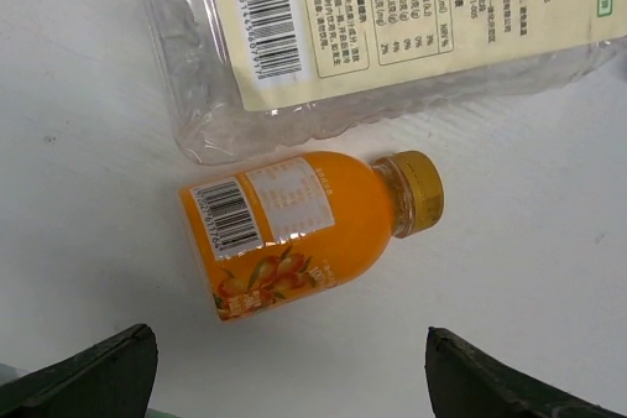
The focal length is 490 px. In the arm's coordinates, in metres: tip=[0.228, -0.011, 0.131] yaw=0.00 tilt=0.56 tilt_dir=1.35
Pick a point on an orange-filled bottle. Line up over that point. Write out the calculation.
Orange-filled bottle: pixel (303, 235)
Going straight down, the gripper lands at: (277, 283)
Offset right in the image ≈ 0.011 m
Offset up in the image ≈ 0.019 m
Image right, in the arm's axes = (cos(yaw), sin(yaw)) = (cos(0.00), sin(0.00)) = (1.000, 0.000)
Image up, in the arm's axes = (-sin(yaw), cos(yaw)) = (0.000, 1.000)
Move = offset right · image right + offset up · image up = 0.011 · (1.000, 0.000) + 0.019 · (0.000, 1.000) = (0.011, 0.019) m
Goal = tip + move = (0.228, -0.011) + (0.011, 0.019) = (0.239, 0.008) m
Length of the move = √(0.011² + 0.019²) = 0.022 m
Already lined up (within 0.02 m)? 0.022 ≥ 0.02, so no
